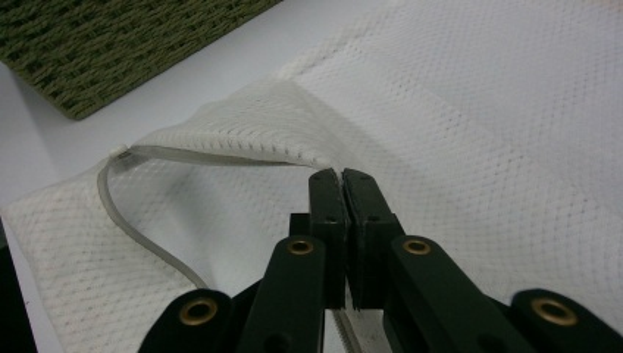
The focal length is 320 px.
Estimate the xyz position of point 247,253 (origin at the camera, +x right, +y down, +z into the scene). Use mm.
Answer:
(-42, 51, 210)

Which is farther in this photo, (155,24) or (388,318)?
(155,24)

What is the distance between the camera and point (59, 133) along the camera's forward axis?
288 mm

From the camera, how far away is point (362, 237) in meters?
0.08

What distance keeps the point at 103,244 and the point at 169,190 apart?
0.06m

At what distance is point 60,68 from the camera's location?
0.846 feet

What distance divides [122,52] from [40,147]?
4.45 inches

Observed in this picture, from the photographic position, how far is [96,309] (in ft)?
0.61

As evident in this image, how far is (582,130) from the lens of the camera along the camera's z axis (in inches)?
8.75

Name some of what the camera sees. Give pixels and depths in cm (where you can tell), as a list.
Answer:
- basket (110,44): 26.9 cm
- mesh bag (476,125)

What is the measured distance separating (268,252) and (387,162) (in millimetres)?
104

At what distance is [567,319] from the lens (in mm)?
52

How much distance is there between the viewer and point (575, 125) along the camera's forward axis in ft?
0.74

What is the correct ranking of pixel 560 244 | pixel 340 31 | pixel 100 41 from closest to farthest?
pixel 560 244, pixel 100 41, pixel 340 31

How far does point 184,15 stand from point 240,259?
0.23m

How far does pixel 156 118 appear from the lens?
0.28 m

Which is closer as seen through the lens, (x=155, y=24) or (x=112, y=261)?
(x=112, y=261)

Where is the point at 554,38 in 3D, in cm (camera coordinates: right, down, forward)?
(20.6, -11.6, 26.8)
